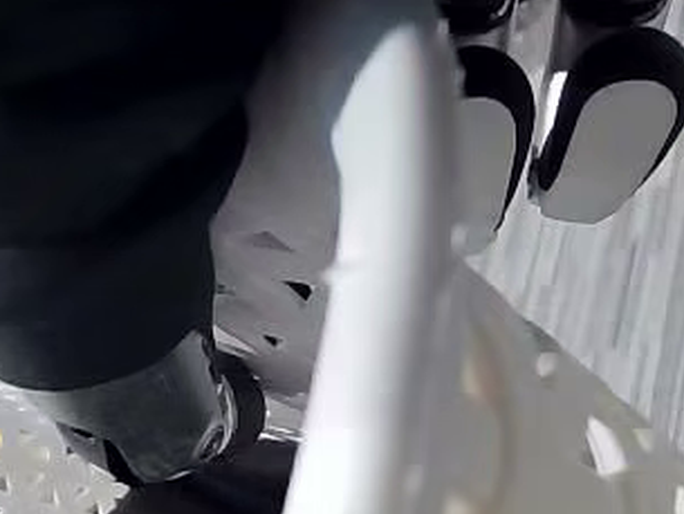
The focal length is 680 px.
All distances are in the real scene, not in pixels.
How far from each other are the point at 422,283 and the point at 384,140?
0.039ft

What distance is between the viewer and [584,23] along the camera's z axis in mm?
105

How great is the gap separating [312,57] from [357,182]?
12 mm

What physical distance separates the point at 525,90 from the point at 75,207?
8.1cm

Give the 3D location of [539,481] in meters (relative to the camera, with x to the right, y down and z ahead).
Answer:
(0.020, 0.023, 0.066)

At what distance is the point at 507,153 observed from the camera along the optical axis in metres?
0.116

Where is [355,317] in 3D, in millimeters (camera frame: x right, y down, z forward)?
(1, 5, 52)

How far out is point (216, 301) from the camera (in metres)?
0.095

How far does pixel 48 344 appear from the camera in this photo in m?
0.066

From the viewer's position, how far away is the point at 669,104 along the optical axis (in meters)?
0.113

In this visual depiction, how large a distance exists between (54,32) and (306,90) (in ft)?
0.068

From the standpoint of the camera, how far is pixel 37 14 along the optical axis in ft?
0.151

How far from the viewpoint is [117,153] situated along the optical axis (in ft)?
0.178

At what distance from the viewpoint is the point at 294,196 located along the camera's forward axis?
0.068 m

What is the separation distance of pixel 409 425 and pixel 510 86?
74mm

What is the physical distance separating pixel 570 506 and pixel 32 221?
59 millimetres

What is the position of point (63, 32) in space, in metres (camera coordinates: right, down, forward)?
(-0.019, -0.015, 0.048)

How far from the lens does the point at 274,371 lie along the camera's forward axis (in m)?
0.113
